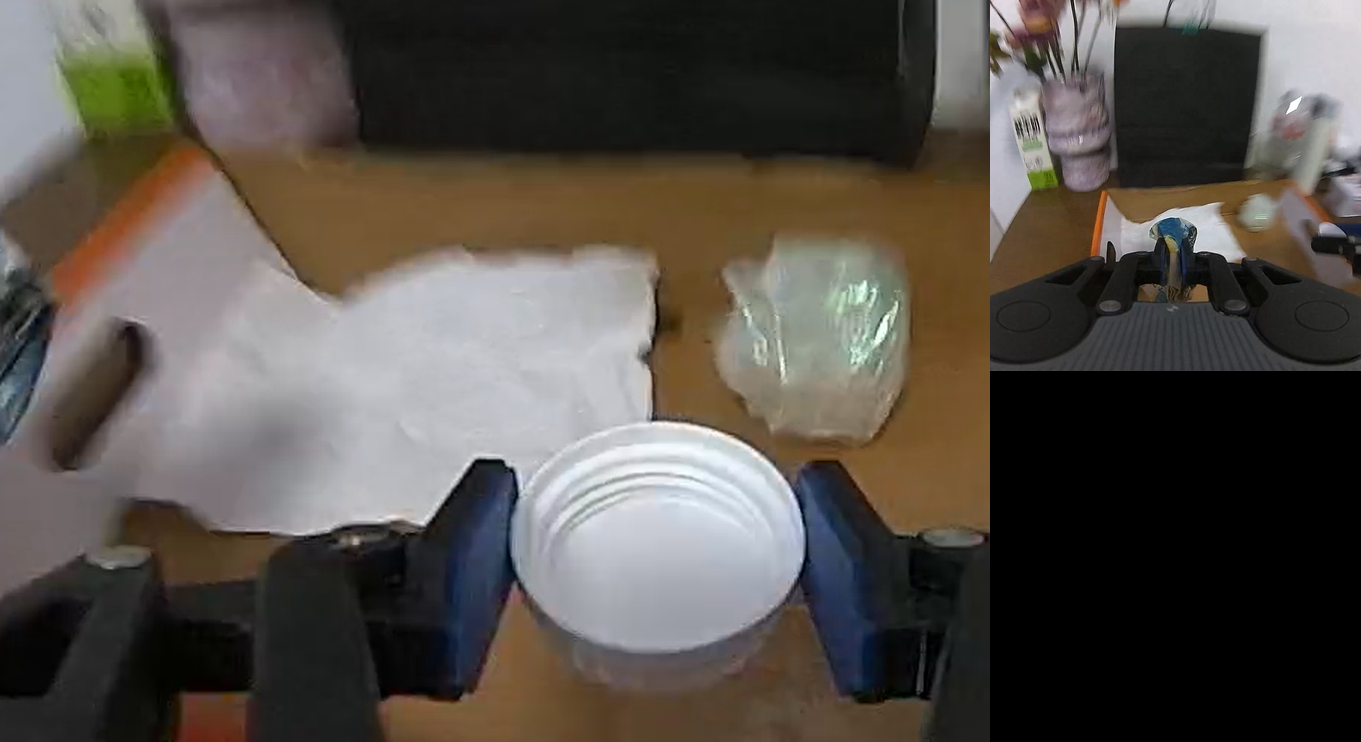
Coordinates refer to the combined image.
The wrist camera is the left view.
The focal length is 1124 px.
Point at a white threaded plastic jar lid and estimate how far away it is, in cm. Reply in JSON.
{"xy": [652, 553], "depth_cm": 11.5}
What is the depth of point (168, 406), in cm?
36.3
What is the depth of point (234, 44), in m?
0.513
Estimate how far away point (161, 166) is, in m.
0.552
